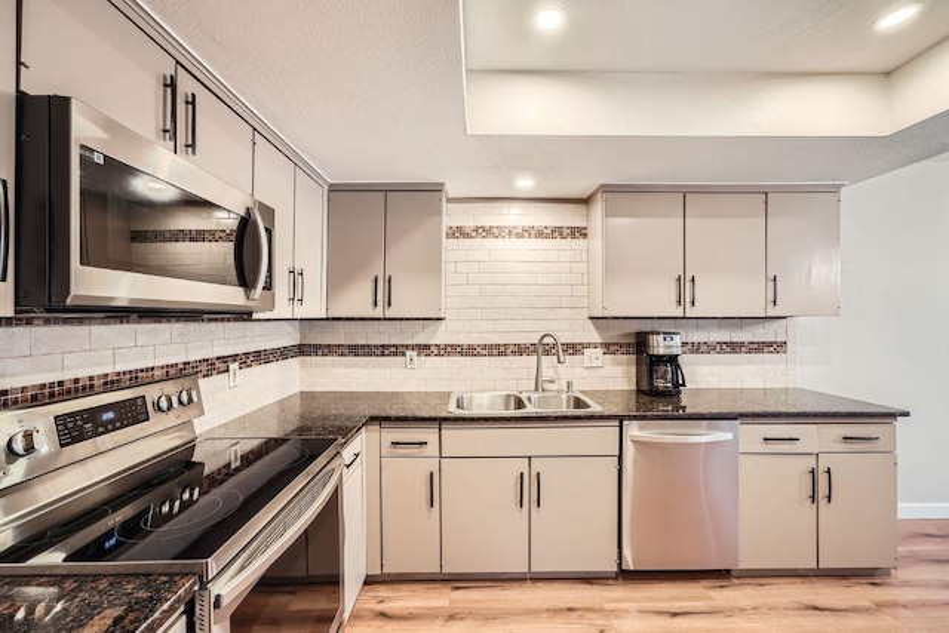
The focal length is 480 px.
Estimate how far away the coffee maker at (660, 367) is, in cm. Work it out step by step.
Edge pixels: (660, 331), (660, 396)
Physical size ≈ 38.1 cm
Apparent size = 396 − 331 = 65 px
Depth = focal length × physical size / apparent size = 480 × 38.1 / 65 = 281.4 cm
